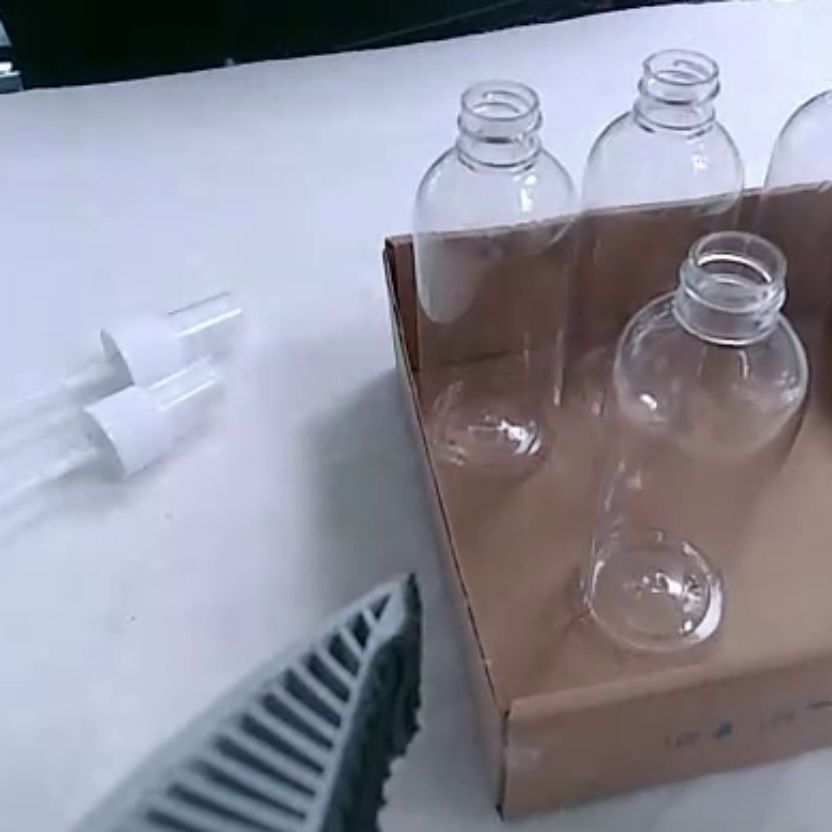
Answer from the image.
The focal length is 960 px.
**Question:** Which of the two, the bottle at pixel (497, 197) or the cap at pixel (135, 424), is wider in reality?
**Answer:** The bottle

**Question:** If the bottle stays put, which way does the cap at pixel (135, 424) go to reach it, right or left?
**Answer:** Right

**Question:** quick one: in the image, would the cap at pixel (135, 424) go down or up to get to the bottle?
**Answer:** Up

